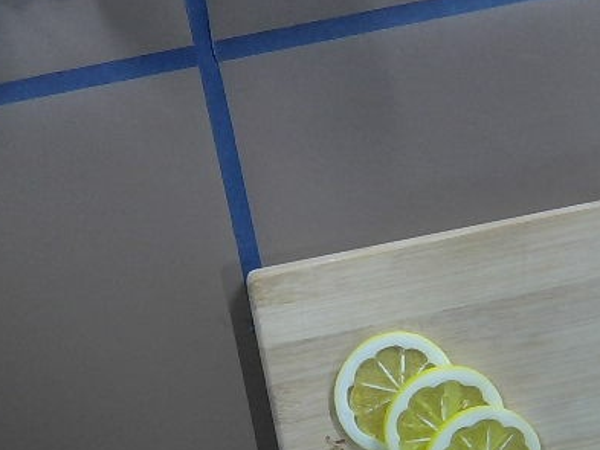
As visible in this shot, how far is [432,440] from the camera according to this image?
329 mm

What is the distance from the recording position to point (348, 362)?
33.3 cm

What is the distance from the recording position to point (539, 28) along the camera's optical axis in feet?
1.170

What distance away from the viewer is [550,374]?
34.2 centimetres

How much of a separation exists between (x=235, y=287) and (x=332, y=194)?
0.066 meters

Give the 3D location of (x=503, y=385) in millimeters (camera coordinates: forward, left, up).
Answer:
(340, -98, -78)

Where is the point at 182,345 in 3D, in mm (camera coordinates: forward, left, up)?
(344, 58, -59)

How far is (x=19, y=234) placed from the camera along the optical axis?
34.0 cm

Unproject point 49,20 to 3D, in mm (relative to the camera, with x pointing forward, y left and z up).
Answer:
(342, 118, 96)

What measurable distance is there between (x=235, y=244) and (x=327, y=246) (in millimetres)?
45

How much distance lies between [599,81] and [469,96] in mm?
66

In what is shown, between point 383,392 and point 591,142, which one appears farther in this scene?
point 591,142

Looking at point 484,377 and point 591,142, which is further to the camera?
point 591,142

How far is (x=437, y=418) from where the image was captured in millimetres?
331

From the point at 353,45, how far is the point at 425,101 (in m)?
0.044

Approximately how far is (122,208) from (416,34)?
6.49 inches

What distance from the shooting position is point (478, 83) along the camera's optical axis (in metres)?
0.355

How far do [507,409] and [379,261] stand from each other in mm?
96

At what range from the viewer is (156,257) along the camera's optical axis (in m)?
0.344

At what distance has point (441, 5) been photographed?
35.4 cm
